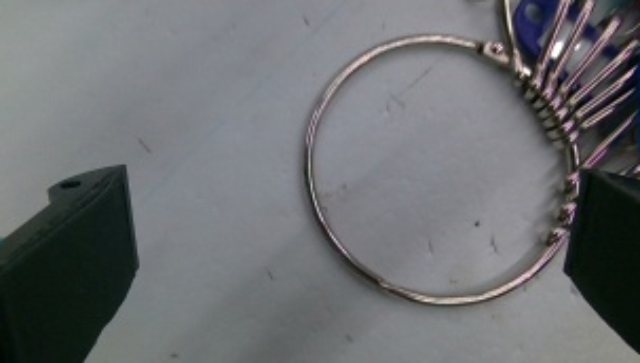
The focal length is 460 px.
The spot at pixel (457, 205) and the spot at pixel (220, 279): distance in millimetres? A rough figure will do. 79
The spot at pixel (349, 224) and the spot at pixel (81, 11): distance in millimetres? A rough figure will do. 109
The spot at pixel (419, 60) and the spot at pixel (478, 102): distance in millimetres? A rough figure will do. 24
